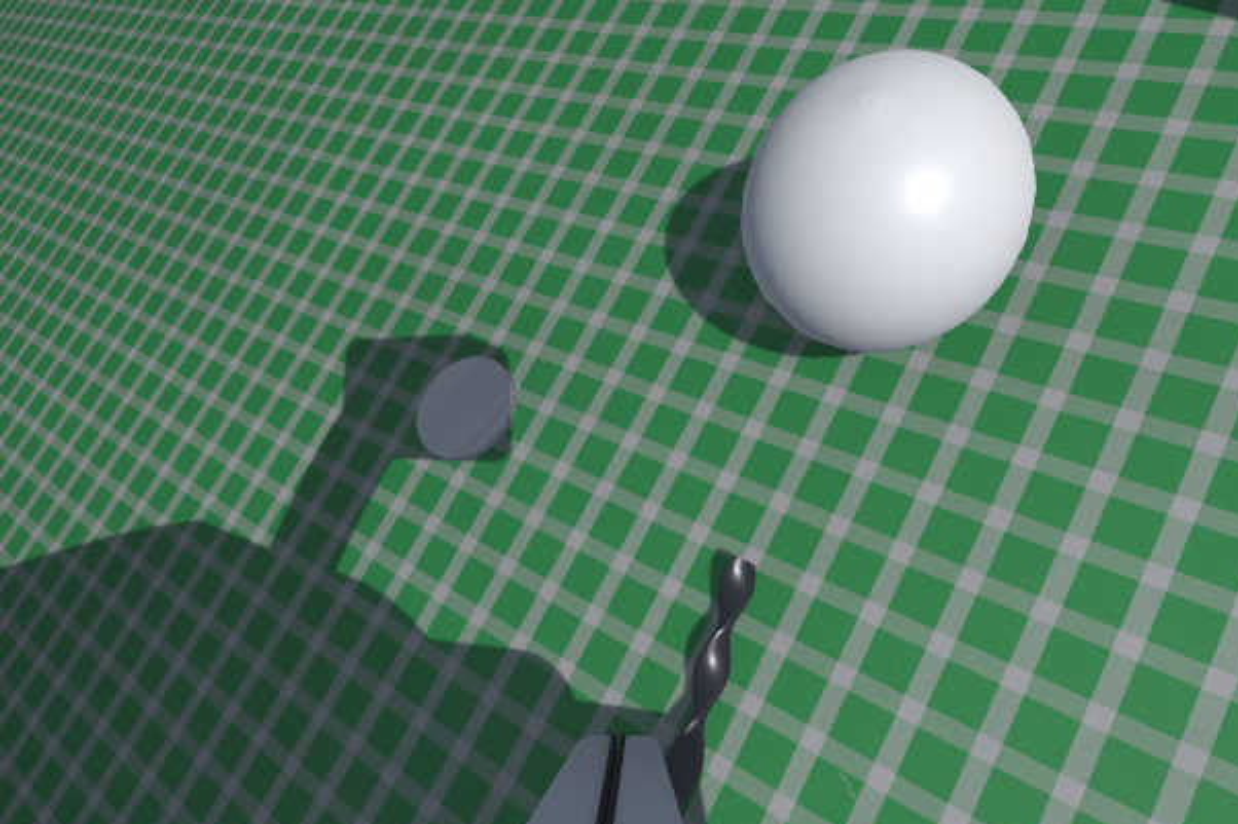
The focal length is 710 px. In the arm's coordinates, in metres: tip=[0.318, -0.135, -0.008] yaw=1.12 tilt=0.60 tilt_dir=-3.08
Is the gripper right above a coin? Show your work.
Coin: pixel (465, 407)
Where the gripper would land if lowered vertically: (629, 750)
Gap right in the picture ≈ -0.038 m
Gap up in the picture ≈ 0.069 m
Picture right, in the arm's axes = (cos(yaw), sin(yaw)) = (cos(1.12), sin(1.12)) = (0.436, 0.900)
Picture up, in the arm's axes = (-sin(yaw), cos(yaw)) = (-0.900, 0.436)
Move = gap right × picture right + gap up × picture up = -0.038 × (0.436, 0.900) + 0.069 × (-0.900, 0.436) = (-0.079, -0.004) m
New position = tip + move = (0.318, -0.135) + (-0.079, -0.004) = (0.239, -0.139) m
Length of the move = √((-0.079)² + (-0.004)²) = 0.079 m
Lined up (within 0.02 m)? 0.079 ≥ 0.02, so no
